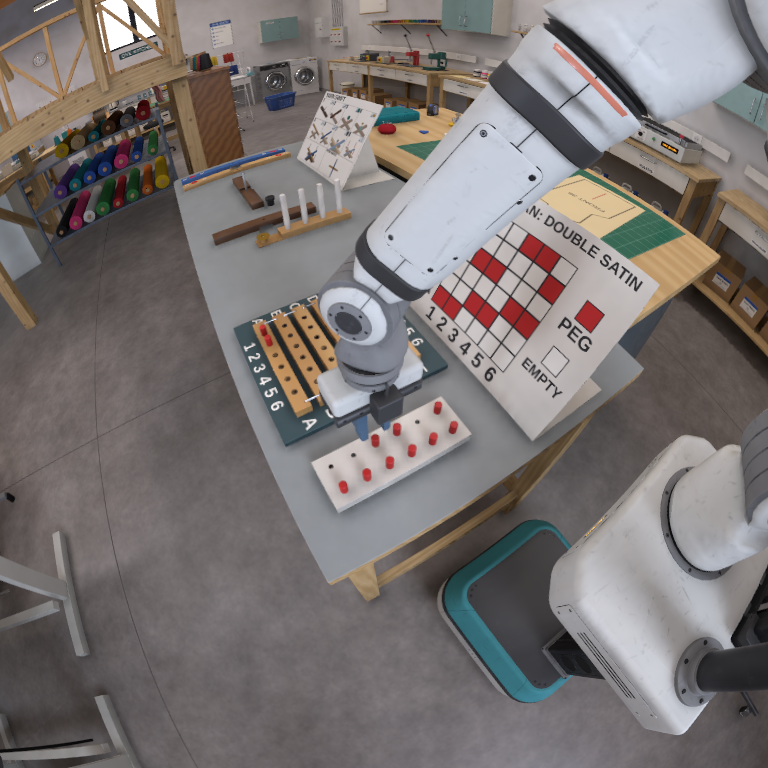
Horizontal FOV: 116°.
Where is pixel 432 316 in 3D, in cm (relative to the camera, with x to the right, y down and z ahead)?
(9.0, -12.5, 69.3)

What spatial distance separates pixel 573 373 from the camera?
0.497m

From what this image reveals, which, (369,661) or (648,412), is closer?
(369,661)

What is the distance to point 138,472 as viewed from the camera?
1414 millimetres

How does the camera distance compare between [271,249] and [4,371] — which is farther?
[4,371]

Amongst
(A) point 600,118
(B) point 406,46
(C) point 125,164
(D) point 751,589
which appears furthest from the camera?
(B) point 406,46

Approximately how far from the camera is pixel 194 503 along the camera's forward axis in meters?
1.346

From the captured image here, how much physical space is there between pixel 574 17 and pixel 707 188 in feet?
10.090

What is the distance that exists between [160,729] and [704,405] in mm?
2954

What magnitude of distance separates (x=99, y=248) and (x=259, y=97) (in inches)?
233.45

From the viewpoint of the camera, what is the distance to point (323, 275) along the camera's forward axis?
0.807 meters

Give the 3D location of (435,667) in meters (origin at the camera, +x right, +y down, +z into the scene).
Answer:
(0.170, 0.936, 1.000)

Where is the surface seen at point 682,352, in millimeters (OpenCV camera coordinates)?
(1845, -195, 1830)

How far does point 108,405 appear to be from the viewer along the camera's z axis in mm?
1627

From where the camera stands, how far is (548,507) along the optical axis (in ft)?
4.377

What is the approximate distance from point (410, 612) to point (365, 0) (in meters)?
7.374

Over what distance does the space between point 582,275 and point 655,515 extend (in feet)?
1.116

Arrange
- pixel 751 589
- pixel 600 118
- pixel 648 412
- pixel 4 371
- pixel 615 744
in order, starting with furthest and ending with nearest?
pixel 4 371 > pixel 648 412 > pixel 615 744 > pixel 751 589 > pixel 600 118

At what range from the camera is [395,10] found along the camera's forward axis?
11.631ft

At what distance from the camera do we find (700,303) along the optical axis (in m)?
2.139

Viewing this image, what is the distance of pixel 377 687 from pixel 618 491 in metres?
1.213

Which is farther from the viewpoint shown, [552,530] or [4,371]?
[4,371]

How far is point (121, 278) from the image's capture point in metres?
2.310
